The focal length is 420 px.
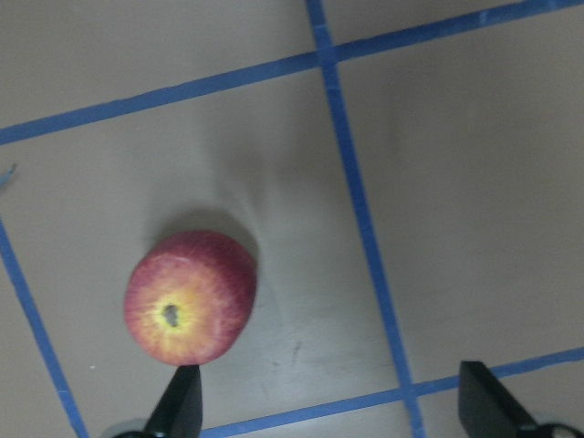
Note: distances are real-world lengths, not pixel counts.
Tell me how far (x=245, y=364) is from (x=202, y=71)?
0.191 meters

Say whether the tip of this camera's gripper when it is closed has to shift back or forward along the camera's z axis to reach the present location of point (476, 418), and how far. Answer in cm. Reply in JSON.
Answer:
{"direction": "back", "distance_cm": 2.9}

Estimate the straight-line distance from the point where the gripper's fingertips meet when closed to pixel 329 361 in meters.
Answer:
0.134

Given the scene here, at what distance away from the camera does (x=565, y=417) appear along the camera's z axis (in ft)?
0.980

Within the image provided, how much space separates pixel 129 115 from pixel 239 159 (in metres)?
0.071

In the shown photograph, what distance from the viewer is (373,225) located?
0.270 metres

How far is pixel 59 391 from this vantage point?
29.1 centimetres

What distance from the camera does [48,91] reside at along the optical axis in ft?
0.823

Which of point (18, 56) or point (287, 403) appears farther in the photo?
point (287, 403)

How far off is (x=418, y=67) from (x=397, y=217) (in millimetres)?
91

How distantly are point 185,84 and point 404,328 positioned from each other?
20.9 centimetres

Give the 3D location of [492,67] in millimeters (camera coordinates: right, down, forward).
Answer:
(117, -91, 251)

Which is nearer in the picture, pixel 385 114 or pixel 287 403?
pixel 385 114

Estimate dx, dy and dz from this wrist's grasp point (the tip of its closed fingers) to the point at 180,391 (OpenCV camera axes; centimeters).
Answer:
(-4.7, -0.6, -3.3)

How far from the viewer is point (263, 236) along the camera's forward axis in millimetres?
270

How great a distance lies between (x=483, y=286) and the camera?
0.914 feet

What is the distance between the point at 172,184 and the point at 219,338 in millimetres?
106

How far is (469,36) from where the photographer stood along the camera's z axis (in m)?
0.247

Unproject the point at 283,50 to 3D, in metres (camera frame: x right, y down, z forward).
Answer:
(-0.006, -0.100, 0.248)

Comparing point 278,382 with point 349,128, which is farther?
point 278,382

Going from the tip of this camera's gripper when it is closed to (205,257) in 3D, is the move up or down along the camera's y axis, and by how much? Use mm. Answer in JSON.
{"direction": "up", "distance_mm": 40}

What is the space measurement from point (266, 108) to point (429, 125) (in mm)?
99

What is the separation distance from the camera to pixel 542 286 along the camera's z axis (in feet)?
0.915

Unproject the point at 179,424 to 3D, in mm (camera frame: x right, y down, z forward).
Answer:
(-33, 58, 120)

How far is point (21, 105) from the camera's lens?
252mm
